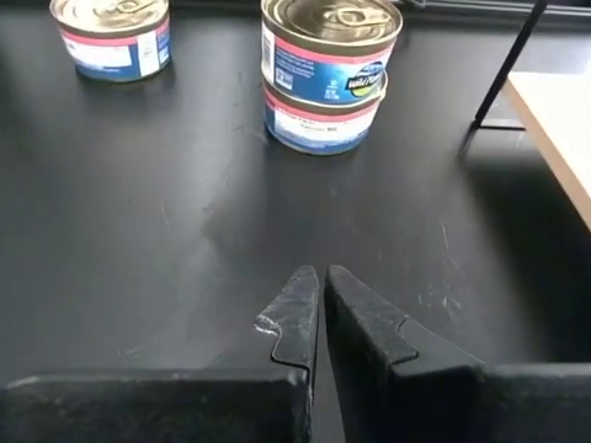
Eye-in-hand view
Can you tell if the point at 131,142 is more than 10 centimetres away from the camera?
yes

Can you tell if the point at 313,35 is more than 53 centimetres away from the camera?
no

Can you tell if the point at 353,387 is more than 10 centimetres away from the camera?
no

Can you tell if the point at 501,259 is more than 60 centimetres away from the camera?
no

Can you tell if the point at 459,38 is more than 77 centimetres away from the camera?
no

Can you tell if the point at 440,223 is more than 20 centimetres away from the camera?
yes

